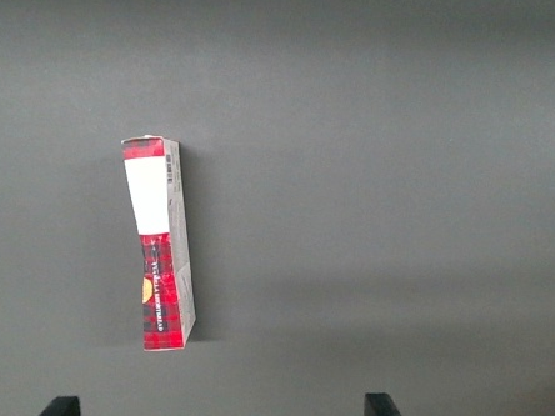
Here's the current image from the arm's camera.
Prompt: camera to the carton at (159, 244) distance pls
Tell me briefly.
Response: It's 46.3 cm away.

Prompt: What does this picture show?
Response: A narrow, slightly crumpled box lies on a plain surface, with the dark tips of a gripper at the bottom edge.

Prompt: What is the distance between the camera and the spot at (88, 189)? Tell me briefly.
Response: Somewhere near 51.9 cm.

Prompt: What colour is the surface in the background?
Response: The surface is grey.

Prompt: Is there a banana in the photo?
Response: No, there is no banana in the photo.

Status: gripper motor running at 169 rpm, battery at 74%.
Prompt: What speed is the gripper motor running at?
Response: The gripper motor is running at 169 rpm.

